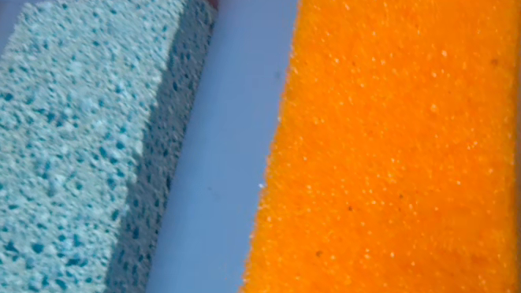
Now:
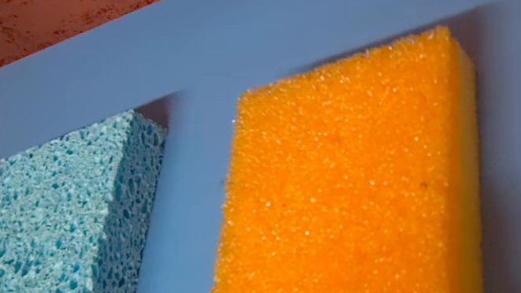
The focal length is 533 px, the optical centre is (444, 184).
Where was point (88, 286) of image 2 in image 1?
[137, 149]
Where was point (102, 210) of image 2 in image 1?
[155, 77]
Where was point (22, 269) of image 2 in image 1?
[56, 120]
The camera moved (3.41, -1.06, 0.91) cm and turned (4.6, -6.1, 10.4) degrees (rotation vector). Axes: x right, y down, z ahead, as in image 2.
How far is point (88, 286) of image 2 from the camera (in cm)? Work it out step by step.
Match in image 1: (137, 149)
Lens distortion: small, but non-square pixels can throw off triangulation
Depth by eye ≈ 16.4 cm
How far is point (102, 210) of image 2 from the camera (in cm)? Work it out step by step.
Match in image 1: (155, 77)
Lens distortion: small, but non-square pixels can throw off triangulation
Depth by eye ≈ 17.5 cm
